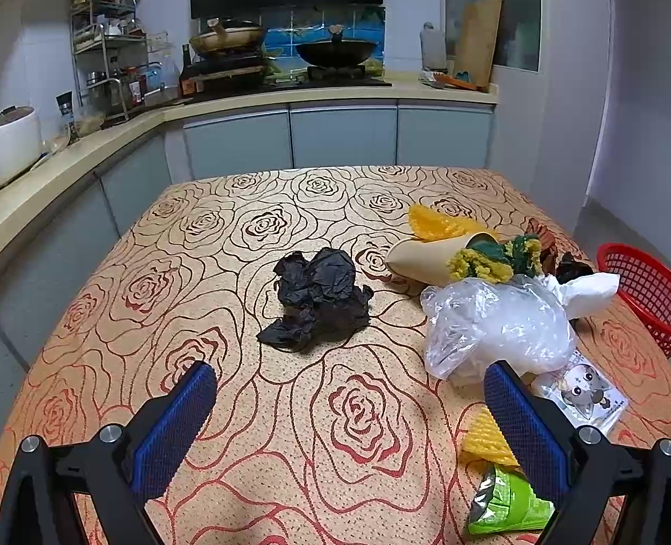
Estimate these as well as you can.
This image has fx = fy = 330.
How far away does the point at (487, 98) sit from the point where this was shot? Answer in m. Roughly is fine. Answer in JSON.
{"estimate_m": 0.99}
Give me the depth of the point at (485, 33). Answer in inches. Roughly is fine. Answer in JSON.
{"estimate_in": 35}
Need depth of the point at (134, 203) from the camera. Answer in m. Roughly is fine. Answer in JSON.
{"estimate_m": 0.77}
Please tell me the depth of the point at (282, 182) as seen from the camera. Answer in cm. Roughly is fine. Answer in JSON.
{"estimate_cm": 55}
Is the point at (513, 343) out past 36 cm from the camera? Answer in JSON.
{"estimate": false}
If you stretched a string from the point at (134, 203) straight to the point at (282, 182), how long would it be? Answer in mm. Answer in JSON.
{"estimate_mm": 509}
